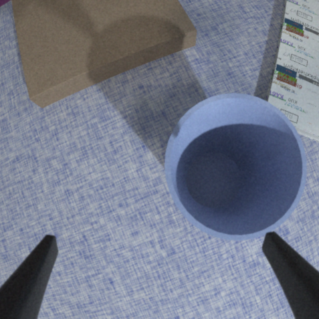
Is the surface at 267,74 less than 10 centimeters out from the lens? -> No.
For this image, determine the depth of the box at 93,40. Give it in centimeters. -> Estimated at 25.4 centimeters.
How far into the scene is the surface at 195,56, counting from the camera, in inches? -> Looks like 10.9 inches.
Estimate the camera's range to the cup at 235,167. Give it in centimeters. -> The camera is 25.2 centimeters from the cup at 235,167.
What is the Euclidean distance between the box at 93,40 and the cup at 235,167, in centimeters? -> About 18.6 centimeters apart.
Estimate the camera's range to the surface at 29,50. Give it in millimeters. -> Approximately 259 millimeters.
